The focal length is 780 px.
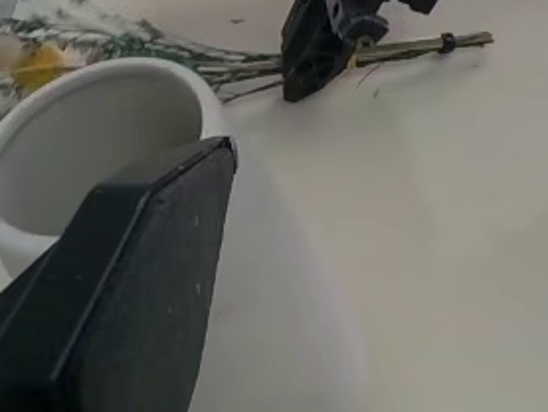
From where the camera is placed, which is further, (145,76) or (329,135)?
(329,135)

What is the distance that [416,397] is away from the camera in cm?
27.2

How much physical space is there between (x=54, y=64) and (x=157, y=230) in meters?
0.354

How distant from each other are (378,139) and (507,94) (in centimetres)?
6.1

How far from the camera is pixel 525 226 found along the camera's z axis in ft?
0.976

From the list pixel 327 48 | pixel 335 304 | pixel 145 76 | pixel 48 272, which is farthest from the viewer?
pixel 327 48

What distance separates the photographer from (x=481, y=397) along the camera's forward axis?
0.265 metres

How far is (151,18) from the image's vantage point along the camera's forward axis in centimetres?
42.9

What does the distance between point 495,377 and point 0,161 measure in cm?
17.0

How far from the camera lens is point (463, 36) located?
1.173ft

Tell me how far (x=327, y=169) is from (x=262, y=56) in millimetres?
83

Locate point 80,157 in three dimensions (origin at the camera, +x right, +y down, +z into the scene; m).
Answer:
(-0.049, -0.013, 0.212)

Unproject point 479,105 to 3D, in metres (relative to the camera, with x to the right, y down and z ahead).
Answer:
(0.090, -0.044, 0.337)

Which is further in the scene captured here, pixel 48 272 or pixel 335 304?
pixel 335 304

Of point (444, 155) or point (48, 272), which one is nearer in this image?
point (48, 272)

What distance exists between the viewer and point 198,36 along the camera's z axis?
413 mm

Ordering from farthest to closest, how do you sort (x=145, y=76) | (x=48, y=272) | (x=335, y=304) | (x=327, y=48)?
(x=327, y=48) > (x=335, y=304) > (x=145, y=76) > (x=48, y=272)

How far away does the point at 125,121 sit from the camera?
0.692ft

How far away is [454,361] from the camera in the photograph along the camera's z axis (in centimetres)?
27.5

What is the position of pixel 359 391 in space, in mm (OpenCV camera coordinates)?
(30, 63, 276)

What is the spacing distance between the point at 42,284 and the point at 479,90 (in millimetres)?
297

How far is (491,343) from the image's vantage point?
0.903ft

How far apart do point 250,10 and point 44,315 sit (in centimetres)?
36.5
